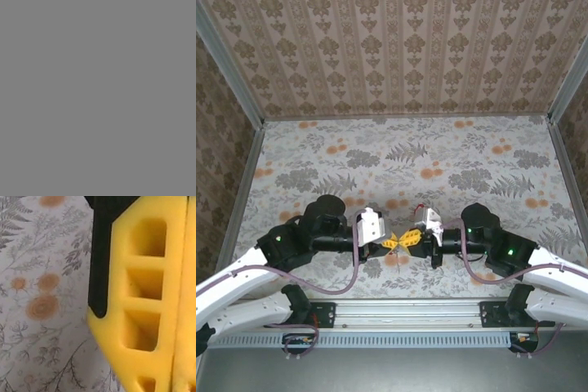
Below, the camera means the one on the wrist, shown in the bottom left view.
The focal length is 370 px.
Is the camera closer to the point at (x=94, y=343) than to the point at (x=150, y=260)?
no
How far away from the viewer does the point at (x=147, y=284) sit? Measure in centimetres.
10.4
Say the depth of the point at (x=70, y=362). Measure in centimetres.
41.2
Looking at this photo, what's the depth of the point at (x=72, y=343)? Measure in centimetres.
42.8
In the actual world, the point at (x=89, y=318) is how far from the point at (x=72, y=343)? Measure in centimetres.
32.9
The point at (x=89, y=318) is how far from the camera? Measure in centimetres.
10.4
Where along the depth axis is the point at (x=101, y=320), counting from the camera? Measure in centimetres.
10.2
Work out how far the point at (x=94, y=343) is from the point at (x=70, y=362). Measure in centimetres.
3.4
